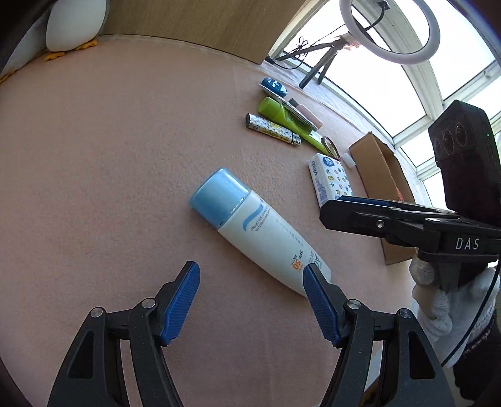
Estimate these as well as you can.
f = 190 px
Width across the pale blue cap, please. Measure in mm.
That'd be about 39mm.

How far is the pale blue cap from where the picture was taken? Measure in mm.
That's 135mm.

